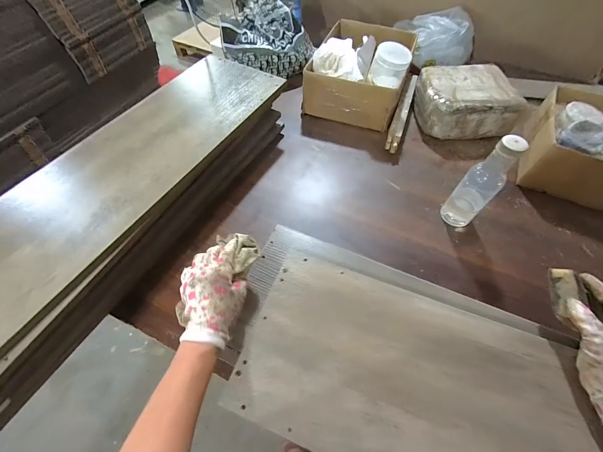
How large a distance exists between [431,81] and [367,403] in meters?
0.739

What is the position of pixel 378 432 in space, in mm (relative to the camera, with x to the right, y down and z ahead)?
(94, 253, 336)

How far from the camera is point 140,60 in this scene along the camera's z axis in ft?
3.854

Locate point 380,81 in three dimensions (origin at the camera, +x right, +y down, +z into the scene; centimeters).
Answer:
(19.3, -35.5, 67.0)

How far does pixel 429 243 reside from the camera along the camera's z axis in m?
0.566

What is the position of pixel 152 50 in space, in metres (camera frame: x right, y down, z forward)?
(-0.656, -0.775, 1.209)

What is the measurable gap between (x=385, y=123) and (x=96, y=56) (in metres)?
1.108

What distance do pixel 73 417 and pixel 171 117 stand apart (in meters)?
1.268

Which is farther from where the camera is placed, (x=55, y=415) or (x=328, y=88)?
(x=55, y=415)

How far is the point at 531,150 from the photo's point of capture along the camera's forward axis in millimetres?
639

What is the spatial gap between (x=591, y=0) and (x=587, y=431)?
0.945 m

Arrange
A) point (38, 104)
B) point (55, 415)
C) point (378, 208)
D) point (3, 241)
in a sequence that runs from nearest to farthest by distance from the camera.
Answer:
point (3, 241)
point (378, 208)
point (38, 104)
point (55, 415)

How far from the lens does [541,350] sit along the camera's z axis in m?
0.382

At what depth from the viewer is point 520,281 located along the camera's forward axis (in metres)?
0.508

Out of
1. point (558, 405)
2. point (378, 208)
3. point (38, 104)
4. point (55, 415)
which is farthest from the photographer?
point (55, 415)

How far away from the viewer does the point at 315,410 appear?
0.349 metres

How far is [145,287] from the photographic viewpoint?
53.2cm

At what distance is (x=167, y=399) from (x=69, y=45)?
1234 mm

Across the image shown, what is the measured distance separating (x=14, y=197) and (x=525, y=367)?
824 mm

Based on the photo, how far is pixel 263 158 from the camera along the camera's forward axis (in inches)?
27.33

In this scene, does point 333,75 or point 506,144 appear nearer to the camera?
point 506,144

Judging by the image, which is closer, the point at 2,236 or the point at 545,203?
the point at 2,236

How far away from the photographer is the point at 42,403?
3.436 ft
